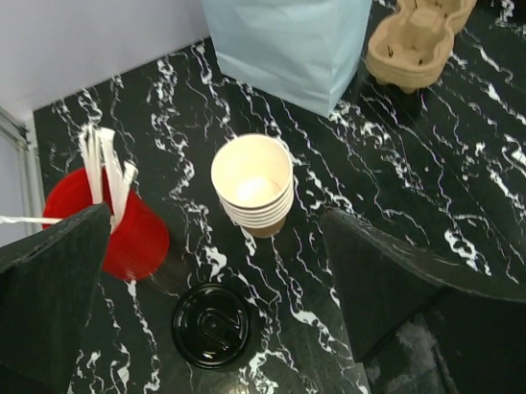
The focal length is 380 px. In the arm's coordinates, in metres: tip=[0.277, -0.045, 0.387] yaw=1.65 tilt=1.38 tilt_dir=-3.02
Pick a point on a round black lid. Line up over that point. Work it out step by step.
Round black lid: at (211, 319)
Where the gripper would land: (275, 324)
Offset right in the image ≈ -0.065 m
Offset up in the image ≈ -0.003 m
Image right, in the arm's axes = (cos(yaw), sin(yaw)) = (cos(1.65), sin(1.65)) = (-0.079, 0.997)
Image up, in the arm's axes = (-sin(yaw), cos(yaw)) = (-0.997, -0.079)
Move = offset right * image right + offset up * image up = -0.065 * (-0.079, 0.997) + (-0.003) * (-0.997, -0.079) = (0.008, -0.065) m
Target = tip + move = (0.277, -0.045) + (0.008, -0.065) = (0.285, -0.110) m
Length of the move = sqrt(0.008^2 + (-0.065)^2) = 0.065 m
Lined up to begin with (within 0.02 m)? 0.065 >= 0.02, so no
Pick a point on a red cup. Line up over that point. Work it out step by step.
Red cup: at (138, 243)
Where the gripper would land: (275, 324)
Offset right in the image ≈ -0.153 m
Offset up in the image ≈ 0.083 m
Image right, in the arm's axes = (cos(yaw), sin(yaw)) = (cos(1.65), sin(1.65)) = (-0.079, 0.997)
Image up, in the arm's axes = (-sin(yaw), cos(yaw)) = (-0.997, -0.079)
Move = offset right * image right + offset up * image up = -0.153 * (-0.079, 0.997) + 0.083 * (-0.997, -0.079) = (-0.071, -0.159) m
Target = tip + move = (0.277, -0.045) + (-0.071, -0.159) = (0.206, -0.204) m
Length of the move = sqrt((-0.071)^2 + (-0.159)^2) = 0.174 m
Lined up to begin with (within 0.02 m)? 0.174 >= 0.02, so no
